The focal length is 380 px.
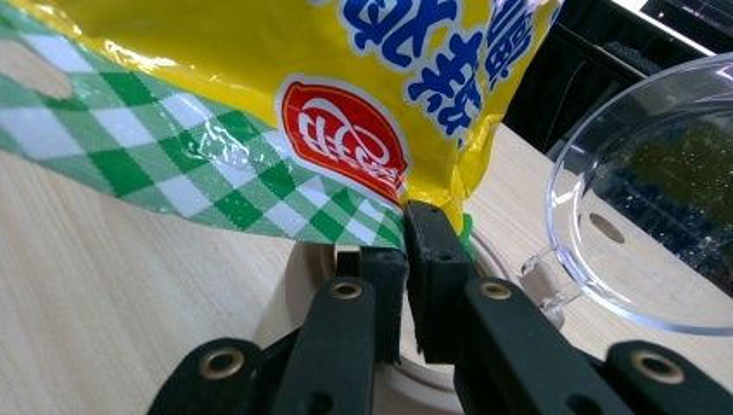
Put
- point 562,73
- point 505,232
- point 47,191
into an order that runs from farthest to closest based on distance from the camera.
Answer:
point 562,73 → point 505,232 → point 47,191

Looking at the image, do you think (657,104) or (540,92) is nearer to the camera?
(657,104)

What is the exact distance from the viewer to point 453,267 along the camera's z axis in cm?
7.5

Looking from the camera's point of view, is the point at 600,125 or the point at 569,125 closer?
the point at 600,125

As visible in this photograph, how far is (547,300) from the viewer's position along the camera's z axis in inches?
4.98

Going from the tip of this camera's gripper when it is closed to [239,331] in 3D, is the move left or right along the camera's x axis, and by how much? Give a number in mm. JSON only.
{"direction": "left", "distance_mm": 68}

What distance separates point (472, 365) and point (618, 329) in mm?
321

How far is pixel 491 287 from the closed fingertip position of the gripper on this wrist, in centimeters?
4.3

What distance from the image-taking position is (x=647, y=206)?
0.126 metres

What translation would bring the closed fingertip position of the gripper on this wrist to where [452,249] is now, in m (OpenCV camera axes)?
(0.010, 0.003, -0.032)

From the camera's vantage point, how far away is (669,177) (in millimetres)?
122

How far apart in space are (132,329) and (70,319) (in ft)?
0.075

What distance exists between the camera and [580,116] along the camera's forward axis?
163.9 centimetres

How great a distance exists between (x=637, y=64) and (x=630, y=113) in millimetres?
1502

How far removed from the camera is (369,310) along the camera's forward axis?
65 mm

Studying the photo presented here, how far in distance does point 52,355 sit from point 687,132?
0.770 ft

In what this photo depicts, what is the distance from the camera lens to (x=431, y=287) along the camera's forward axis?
0.249 feet

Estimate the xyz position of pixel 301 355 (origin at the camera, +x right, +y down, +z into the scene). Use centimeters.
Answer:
(-0.9, 2.2, 5.5)

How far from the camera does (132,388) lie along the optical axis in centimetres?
14.3

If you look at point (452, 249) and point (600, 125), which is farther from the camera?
point (600, 125)

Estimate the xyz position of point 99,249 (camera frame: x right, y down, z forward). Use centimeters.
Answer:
(-12.5, 2.0, 17.4)

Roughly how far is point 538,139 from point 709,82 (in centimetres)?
192.5

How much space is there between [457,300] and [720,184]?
0.331 feet

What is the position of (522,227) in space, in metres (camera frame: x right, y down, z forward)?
(0.154, 0.020, 0.367)

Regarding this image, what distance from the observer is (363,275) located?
80 millimetres

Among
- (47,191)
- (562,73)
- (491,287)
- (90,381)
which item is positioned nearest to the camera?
(491,287)

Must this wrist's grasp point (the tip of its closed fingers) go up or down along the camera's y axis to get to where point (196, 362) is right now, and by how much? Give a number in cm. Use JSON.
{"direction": "down", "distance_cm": 1.6}
